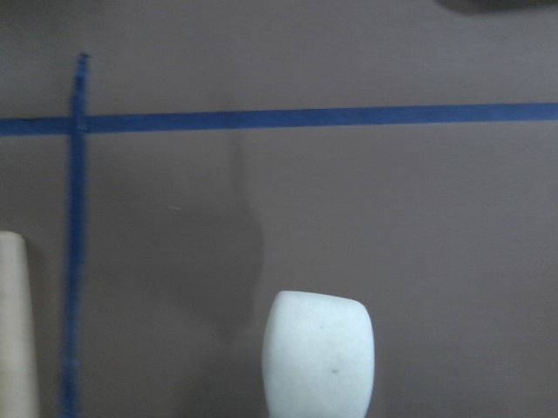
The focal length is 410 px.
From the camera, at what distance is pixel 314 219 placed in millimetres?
226

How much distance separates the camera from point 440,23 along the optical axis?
23.4 centimetres

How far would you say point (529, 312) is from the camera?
0.752 feet

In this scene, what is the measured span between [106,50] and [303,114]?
11.5 centimetres

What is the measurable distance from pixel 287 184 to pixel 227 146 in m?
0.039

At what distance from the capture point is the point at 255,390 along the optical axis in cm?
22.1

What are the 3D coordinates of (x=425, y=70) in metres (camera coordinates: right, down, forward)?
(0.084, -0.081, 0.233)

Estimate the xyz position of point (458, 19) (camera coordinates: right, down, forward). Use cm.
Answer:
(10.4, -11.1, 23.4)

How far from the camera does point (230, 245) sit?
0.224 metres

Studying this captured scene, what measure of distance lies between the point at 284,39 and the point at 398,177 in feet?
0.333

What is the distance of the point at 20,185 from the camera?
22.0 cm

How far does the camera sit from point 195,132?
225mm

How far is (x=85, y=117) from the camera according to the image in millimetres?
223

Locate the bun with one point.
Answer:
[318,358]
